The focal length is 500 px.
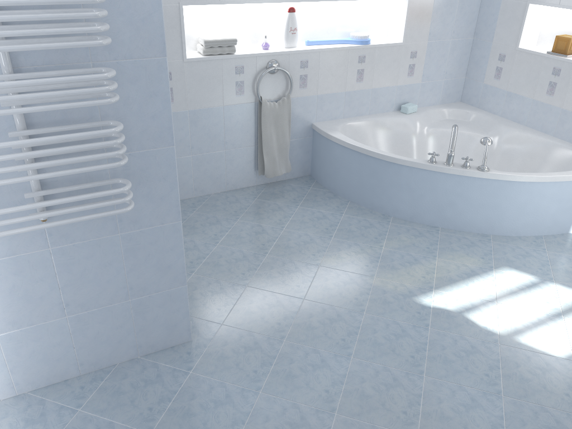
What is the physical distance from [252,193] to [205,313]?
139 centimetres

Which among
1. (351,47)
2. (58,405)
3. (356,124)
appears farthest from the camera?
(356,124)

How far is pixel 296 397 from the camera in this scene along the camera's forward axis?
6.93 feet

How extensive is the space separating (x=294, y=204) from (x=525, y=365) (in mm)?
1865

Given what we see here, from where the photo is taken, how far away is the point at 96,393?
2104mm

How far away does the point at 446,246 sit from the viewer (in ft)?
10.5

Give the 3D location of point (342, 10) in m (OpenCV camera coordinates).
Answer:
(0.43, -1.55, 3.76)

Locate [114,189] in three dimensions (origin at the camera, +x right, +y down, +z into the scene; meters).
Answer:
(-0.60, -0.09, 1.73)

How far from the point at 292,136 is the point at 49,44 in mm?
2514

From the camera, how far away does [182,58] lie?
3.19 meters

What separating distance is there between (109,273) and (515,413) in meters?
1.78

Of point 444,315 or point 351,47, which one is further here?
point 351,47

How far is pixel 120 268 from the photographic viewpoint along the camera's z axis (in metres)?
2.03

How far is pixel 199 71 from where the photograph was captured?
10.8ft

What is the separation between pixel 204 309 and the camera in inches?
102

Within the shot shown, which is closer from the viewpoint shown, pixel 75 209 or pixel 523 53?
pixel 75 209

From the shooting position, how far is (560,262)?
3.06 meters

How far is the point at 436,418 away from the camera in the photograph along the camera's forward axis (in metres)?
2.04

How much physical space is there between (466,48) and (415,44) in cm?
58

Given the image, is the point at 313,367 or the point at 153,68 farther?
the point at 313,367

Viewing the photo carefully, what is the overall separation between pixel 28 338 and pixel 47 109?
3.26 feet

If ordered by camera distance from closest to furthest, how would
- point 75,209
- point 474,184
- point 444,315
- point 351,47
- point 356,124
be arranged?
point 75,209, point 444,315, point 474,184, point 351,47, point 356,124

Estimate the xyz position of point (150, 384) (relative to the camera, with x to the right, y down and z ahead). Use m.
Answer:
(-0.59, 0.74, 2.16)
